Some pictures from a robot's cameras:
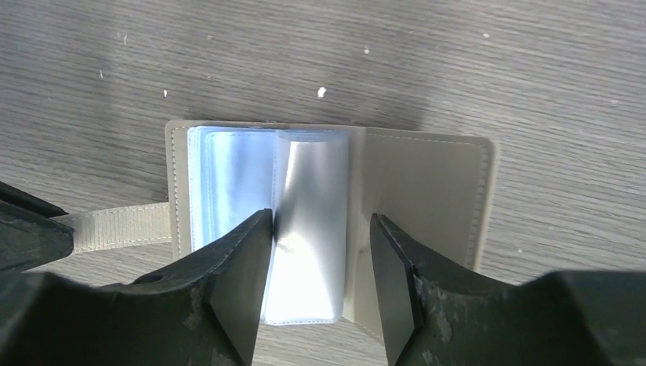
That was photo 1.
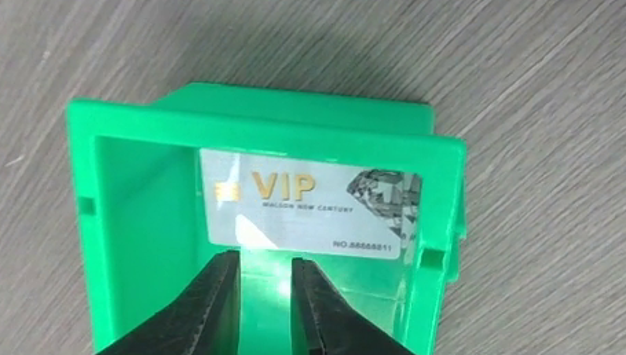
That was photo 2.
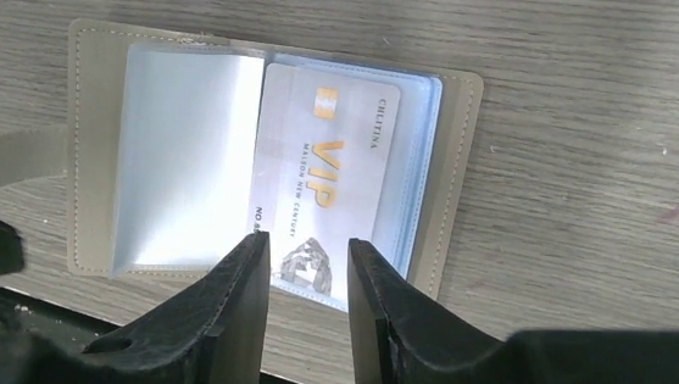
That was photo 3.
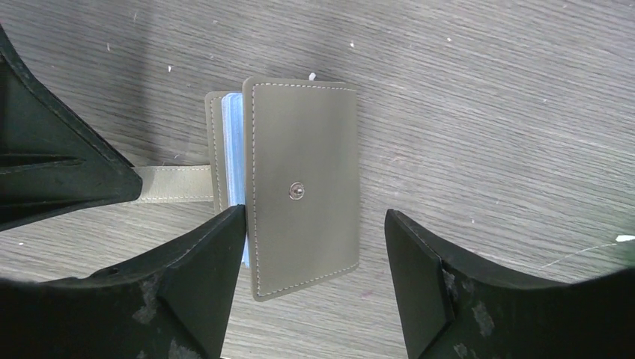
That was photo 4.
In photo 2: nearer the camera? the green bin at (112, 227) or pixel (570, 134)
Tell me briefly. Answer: The green bin at (112, 227).
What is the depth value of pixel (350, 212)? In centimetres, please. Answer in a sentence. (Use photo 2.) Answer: I'd say 25.0 cm.
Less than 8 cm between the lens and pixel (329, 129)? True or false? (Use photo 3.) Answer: False
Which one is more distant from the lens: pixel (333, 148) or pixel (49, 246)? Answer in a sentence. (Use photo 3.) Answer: That's pixel (49, 246).
